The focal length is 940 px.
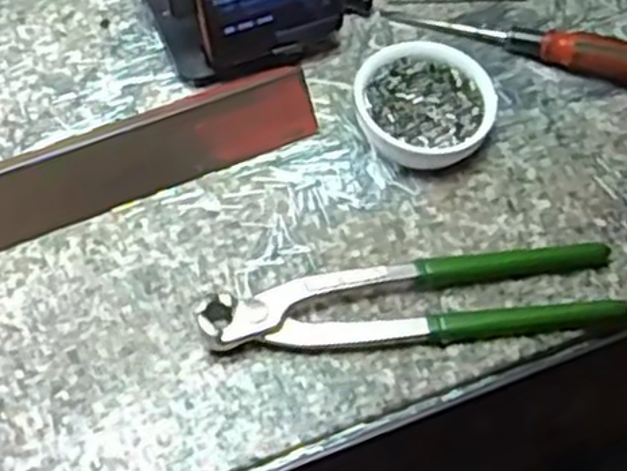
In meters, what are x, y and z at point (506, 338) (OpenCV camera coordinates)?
(0.092, 0.048, 0.443)

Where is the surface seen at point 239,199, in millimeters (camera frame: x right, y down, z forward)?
(-37, -19, 477)

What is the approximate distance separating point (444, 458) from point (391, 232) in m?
0.553

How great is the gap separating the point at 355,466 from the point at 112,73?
56.7cm

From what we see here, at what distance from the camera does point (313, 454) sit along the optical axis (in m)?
0.411

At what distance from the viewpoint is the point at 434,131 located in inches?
19.11

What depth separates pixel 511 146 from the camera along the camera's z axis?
0.505 m

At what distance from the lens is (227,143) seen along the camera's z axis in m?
0.486

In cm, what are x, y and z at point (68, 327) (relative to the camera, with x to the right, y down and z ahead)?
(-11.3, 4.2, 43.6)

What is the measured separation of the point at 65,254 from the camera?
17.88 inches

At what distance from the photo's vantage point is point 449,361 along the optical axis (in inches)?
17.17

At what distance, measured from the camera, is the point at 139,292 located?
1.464 ft

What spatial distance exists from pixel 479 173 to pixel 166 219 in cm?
16.5

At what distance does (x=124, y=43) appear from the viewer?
52.8cm

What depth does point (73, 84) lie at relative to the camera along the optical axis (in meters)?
0.511
